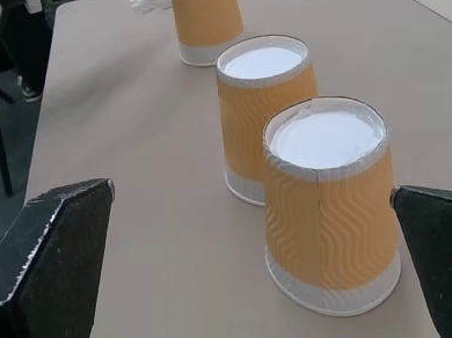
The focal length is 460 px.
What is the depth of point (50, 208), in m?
0.073
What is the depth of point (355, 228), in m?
0.192
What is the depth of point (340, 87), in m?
0.376
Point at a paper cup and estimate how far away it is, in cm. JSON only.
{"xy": [333, 233], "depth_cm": 19.2}
